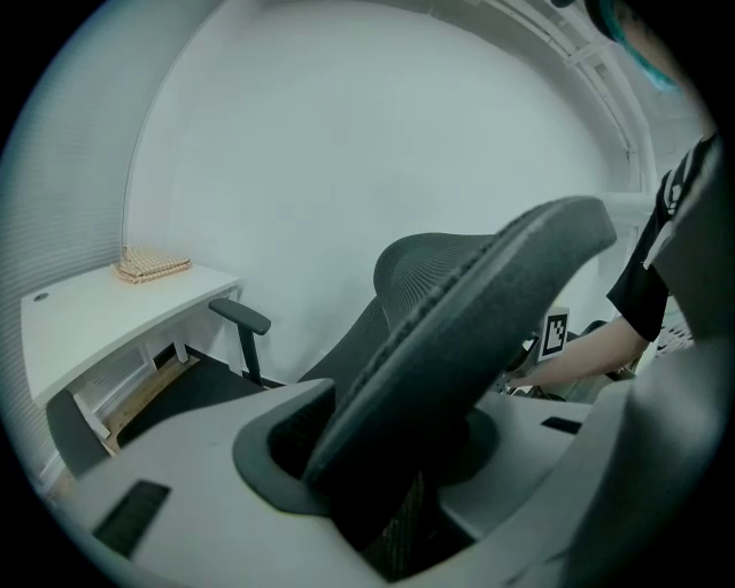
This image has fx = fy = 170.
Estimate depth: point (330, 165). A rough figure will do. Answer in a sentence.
The depth of point (330, 165) is 62 cm.
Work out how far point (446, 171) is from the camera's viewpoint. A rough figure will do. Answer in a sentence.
Looking through the camera, point (446, 171) is about 63 cm away.
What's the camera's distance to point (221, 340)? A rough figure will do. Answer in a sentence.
The distance between the lens and point (221, 340) is 84 cm.
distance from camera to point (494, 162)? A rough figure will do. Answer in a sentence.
The camera is separated from point (494, 162) by 61 cm.
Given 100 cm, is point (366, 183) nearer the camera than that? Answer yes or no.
Yes.
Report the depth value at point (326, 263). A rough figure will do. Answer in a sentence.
The distance between the camera and point (326, 263) comes out to 75 cm.
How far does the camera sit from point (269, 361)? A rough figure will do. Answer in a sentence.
The depth at point (269, 361) is 90 cm.
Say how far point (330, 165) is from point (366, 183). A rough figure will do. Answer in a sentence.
As the crow flies, point (330, 165) to point (366, 183) is 17 cm.
